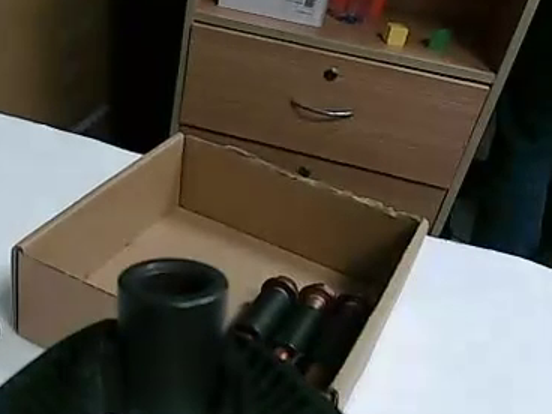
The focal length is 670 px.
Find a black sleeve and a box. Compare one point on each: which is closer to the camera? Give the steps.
Black sleeve: pixel (173, 362), depth ≈ 11.8 cm
Box: pixel (192, 222), depth ≈ 42.0 cm
Compare the depths: 11.8 < 42.0
Answer: black sleeve
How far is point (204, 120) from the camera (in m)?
1.254
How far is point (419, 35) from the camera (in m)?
1.174
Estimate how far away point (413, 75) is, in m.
1.075
